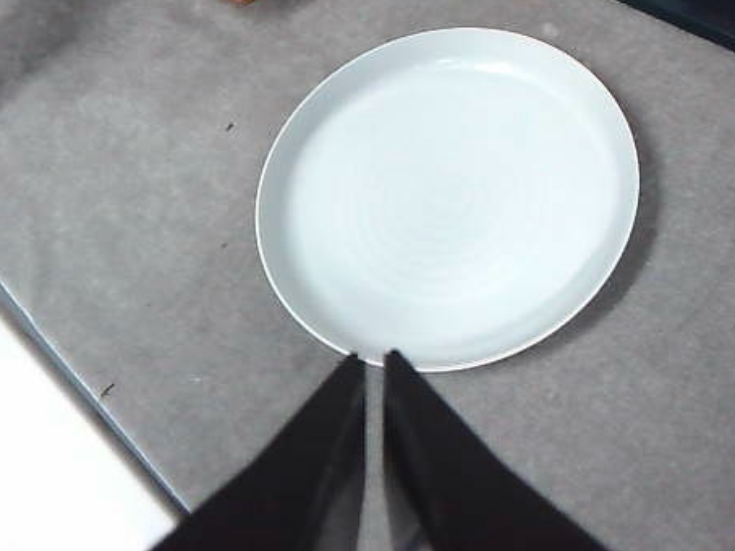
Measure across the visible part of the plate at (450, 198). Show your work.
Actual span ≈ 18.3 cm
Edge pixels: (266, 160), (628, 235)
Apparent span = √((628 − 266)² + (235 − 160)²) = 370 px
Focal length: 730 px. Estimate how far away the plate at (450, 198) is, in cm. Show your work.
Depth = focal length × actual span ÷ apparent span = 730 × 18.3 ÷ 370 = 36.1 cm
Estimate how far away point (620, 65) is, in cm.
37.2
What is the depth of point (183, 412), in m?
0.351
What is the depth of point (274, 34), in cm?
45.1
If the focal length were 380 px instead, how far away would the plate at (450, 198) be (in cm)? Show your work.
Depth = focal length × actual span ÷ apparent span = 380 × 18.3 ÷ 370 = 18.8 cm
